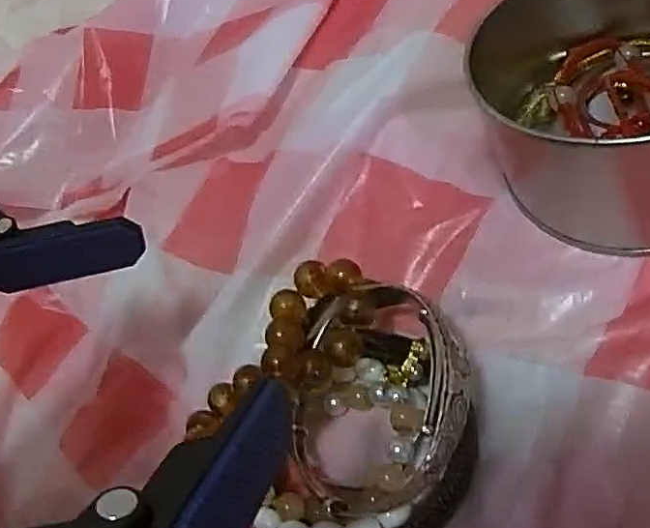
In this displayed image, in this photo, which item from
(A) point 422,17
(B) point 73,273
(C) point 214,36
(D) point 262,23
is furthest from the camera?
(C) point 214,36

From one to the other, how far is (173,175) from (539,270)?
0.655 ft

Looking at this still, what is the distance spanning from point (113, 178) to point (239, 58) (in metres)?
0.108

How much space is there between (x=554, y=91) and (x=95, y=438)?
238 millimetres

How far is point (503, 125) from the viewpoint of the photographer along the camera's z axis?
15.2 centimetres

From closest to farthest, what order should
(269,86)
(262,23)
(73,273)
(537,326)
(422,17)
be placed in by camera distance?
(537,326) → (73,273) → (422,17) → (269,86) → (262,23)

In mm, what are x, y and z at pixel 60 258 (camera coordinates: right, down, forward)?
(-86, 0, 178)

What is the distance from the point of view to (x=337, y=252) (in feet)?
0.706

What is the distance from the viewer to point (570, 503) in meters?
0.131

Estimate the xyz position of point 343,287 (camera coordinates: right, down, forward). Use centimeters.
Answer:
(0.6, 0.7, 18.3)

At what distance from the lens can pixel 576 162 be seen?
0.140 metres

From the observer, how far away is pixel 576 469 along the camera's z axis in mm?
134

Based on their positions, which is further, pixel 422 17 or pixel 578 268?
pixel 422 17

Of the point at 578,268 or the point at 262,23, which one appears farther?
the point at 262,23

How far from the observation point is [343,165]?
21.9 cm

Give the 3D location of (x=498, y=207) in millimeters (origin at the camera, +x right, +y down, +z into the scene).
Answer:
(58, -19, 194)

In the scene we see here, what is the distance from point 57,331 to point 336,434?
20.6cm

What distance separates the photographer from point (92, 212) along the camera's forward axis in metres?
0.354

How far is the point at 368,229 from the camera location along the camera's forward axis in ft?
0.696

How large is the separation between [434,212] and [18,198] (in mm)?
315

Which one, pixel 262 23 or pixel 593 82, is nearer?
pixel 593 82

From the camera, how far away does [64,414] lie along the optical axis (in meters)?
0.268

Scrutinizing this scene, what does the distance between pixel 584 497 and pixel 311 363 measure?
8.7 centimetres
